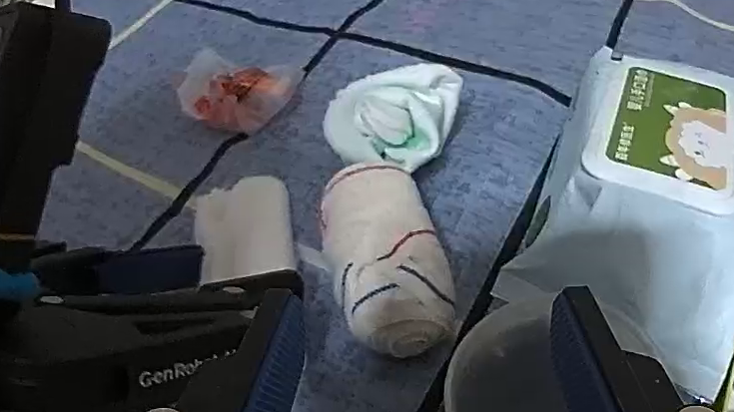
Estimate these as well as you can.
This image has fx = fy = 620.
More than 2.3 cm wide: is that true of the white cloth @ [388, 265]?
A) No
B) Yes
B)
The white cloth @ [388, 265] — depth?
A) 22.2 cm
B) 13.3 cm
A)
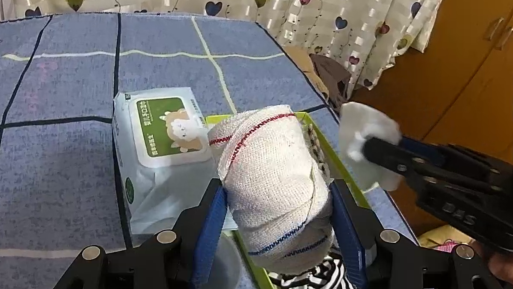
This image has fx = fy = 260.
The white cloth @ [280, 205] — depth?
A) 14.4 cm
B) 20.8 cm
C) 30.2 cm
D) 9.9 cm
D)
